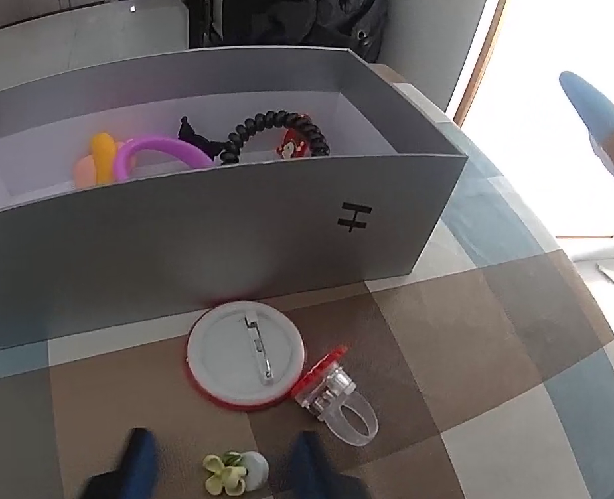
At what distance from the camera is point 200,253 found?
12.4 centimetres

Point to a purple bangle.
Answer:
(160, 144)

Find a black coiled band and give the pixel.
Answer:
(277,129)

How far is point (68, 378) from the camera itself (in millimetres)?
117

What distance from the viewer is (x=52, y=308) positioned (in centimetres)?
11.5

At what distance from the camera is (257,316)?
0.14 metres

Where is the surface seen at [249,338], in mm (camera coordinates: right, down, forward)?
(-20, 31, 139)

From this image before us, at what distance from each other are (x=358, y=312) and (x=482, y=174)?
157 millimetres

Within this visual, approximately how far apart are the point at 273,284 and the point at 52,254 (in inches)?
3.08

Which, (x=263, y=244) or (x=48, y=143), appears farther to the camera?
(x=48, y=143)

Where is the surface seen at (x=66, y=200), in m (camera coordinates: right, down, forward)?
(-0.059, -0.015, 0.090)

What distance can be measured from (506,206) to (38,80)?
0.846 feet

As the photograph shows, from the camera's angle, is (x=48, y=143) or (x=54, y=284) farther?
(x=48, y=143)

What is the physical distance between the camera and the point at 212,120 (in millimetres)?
193

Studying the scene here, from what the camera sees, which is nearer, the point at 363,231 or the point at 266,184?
the point at 266,184

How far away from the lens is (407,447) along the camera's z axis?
0.408 ft

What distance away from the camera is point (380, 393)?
0.14 metres

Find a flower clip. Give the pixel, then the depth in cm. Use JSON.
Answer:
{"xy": [233, 472], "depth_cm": 10.1}

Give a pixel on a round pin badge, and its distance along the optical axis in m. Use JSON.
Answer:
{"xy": [245, 353], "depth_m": 0.134}

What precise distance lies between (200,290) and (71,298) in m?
0.04

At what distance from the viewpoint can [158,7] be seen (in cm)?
178.7

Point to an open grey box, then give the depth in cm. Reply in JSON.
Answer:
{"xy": [170, 235], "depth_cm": 11.4}
